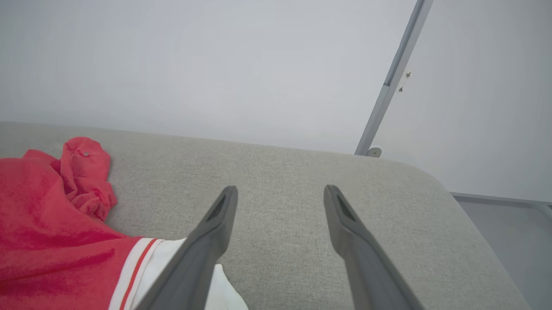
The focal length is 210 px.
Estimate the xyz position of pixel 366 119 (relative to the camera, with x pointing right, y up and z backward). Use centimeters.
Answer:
(24.5, 9.2, -56.5)

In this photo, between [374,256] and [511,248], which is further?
[511,248]

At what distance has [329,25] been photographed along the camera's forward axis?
1.401 ft

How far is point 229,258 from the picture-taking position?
0.23 meters

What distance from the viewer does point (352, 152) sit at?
2.075 ft

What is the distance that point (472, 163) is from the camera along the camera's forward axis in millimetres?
712

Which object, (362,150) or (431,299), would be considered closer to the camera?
(431,299)

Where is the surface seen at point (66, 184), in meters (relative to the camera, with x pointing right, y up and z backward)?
(-0.258, -0.038, -0.256)

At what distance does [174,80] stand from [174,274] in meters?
0.52

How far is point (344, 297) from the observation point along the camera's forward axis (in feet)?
0.71

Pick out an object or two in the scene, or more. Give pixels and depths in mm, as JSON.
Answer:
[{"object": "garment", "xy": [51, 228], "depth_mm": 196}, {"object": "slanted metal post", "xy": [392, 77], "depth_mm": 536}, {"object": "grey floor", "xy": [509, 232], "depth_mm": 770}, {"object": "pale wall", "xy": [216, 64], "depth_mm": 475}]

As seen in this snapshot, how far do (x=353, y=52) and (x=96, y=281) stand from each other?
54.3 cm

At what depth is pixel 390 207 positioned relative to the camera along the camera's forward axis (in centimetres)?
33.3

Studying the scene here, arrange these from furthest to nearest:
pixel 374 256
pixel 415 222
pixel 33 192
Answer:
1. pixel 415 222
2. pixel 33 192
3. pixel 374 256

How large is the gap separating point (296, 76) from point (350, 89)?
0.14 m

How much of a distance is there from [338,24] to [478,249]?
45.4 cm

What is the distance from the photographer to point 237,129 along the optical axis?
0.58m

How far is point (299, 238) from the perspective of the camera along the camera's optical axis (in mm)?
262
